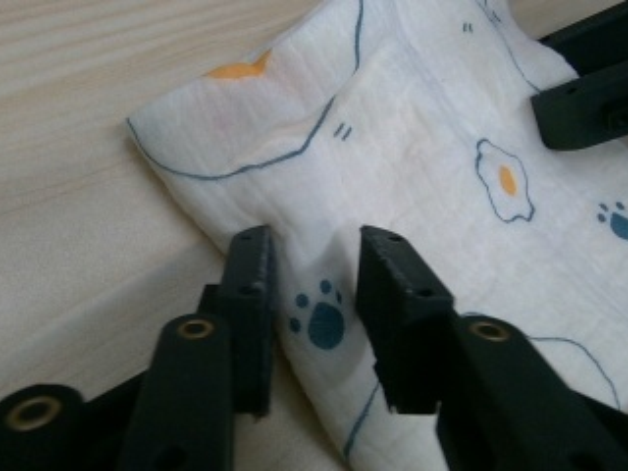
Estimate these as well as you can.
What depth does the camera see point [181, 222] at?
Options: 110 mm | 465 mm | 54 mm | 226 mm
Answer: 110 mm
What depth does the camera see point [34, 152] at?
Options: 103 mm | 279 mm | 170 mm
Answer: 103 mm
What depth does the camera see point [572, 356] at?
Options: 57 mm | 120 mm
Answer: 120 mm
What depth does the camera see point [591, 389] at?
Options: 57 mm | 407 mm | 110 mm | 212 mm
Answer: 110 mm
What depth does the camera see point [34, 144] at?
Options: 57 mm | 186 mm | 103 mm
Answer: 103 mm
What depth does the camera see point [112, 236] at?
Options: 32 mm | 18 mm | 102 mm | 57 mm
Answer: 102 mm
